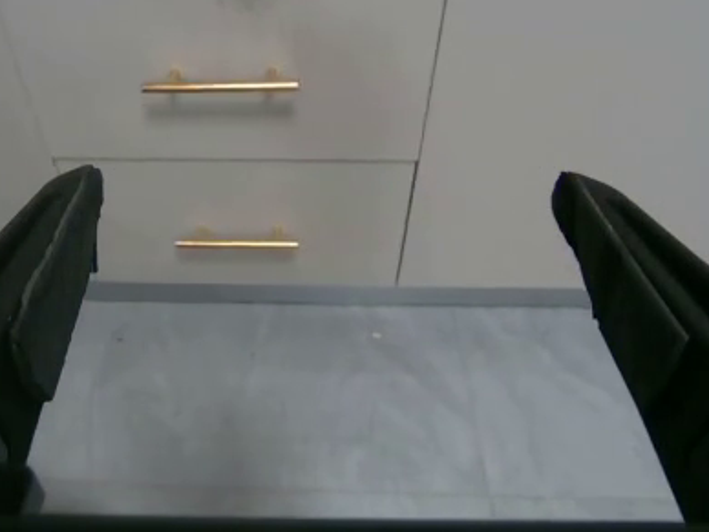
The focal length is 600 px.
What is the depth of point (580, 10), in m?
0.51
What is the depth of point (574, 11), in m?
0.51
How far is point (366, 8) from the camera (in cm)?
50.8
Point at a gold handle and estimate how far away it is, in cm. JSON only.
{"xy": [174, 85], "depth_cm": 54.6}
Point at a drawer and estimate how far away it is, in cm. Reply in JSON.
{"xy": [117, 21], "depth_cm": 52.3}
